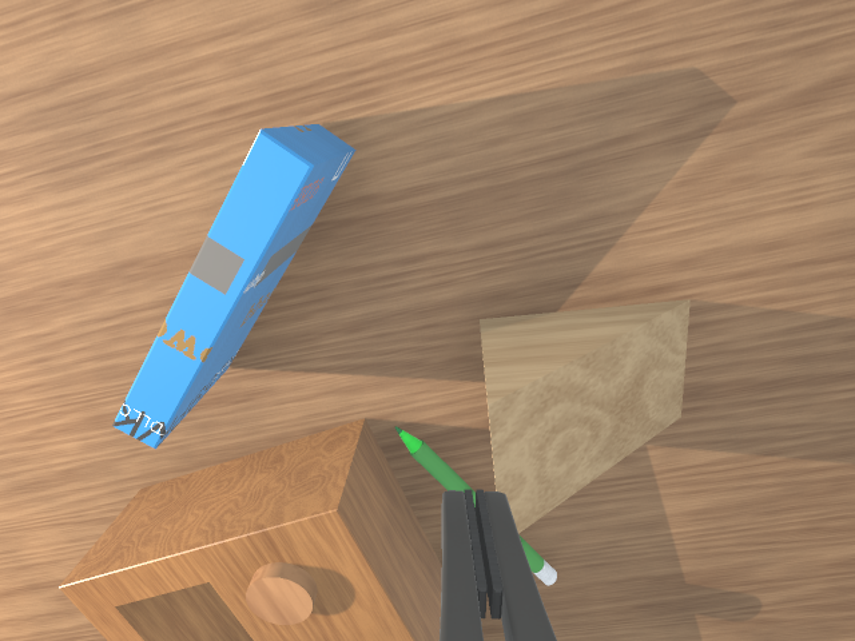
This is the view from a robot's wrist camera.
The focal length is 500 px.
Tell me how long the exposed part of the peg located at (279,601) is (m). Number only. 0.007
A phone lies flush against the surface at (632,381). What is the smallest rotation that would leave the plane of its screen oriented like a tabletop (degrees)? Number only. 38
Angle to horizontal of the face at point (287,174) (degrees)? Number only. 0
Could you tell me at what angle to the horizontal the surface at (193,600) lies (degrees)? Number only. 90
